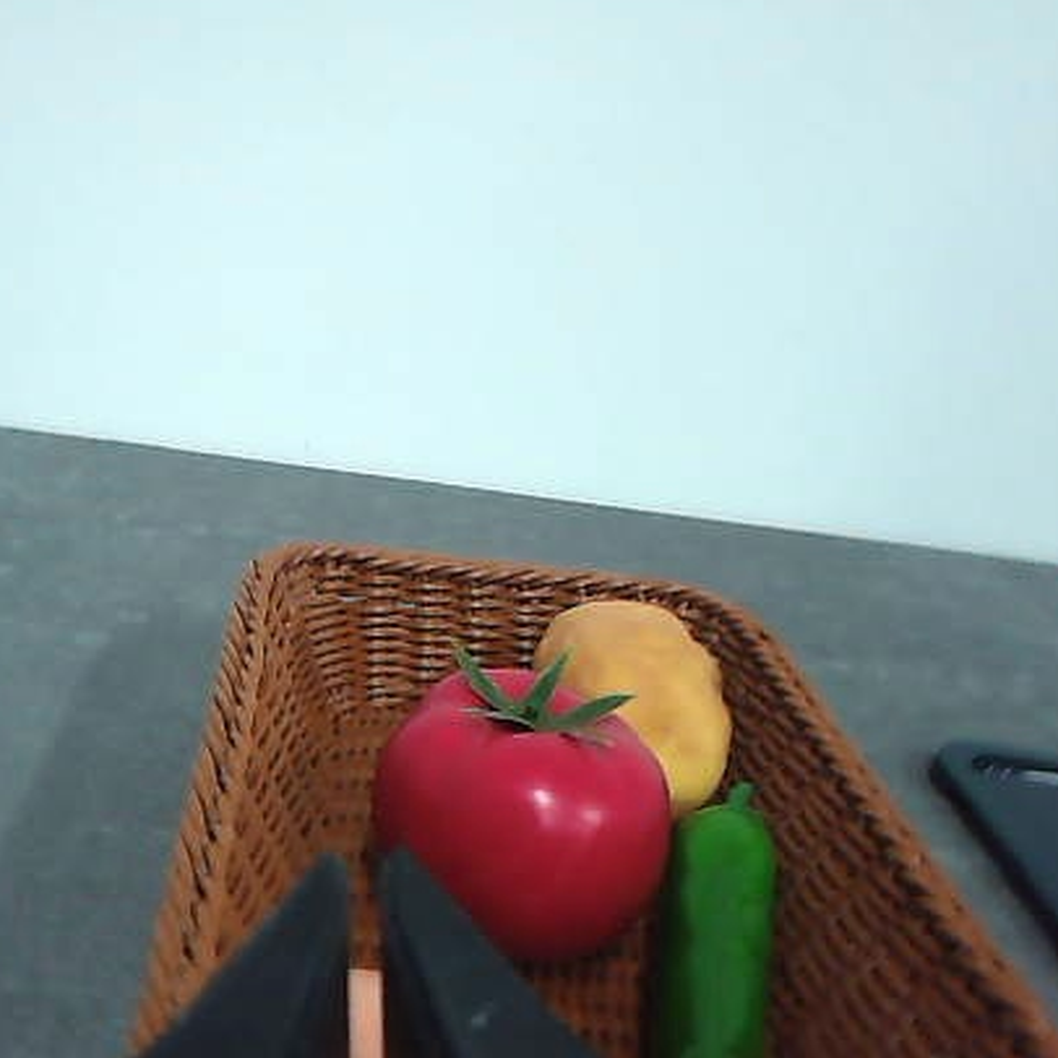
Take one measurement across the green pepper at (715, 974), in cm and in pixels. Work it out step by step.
Physical size ≈ 2.8 cm
Opposite edges: (656, 971), (767, 978)
Size in pixels = sqrt((767 - 656)^2 + (978 - 971)^2) = 111 px
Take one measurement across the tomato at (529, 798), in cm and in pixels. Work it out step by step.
Physical size ≈ 8.1 cm
Opposite edges: (418, 705), (650, 899)
Size in pixels = sqrt((650 - 418)^2 + (899 - 705)^2) = 302 px
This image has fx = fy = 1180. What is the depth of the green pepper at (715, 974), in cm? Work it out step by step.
Distance = focal length * physical size / size in pixels = 1180 * 2.8 / 111 = 29.8 cm
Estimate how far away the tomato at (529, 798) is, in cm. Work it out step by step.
Distance = focal length * physical size / size in pixels = 1180 * 8.1 / 302 = 31.6 cm
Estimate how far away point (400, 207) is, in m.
0.676
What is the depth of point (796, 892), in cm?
34.1
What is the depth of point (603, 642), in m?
0.407
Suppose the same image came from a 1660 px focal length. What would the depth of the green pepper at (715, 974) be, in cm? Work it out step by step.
Distance = focal length * physical size / size in pixels = 1660 * 2.8 / 111 = 41.9 cm
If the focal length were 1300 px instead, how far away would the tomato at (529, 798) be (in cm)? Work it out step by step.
Distance = focal length * physical size / size in pixels = 1300 * 8.1 / 302 = 34.9 cm
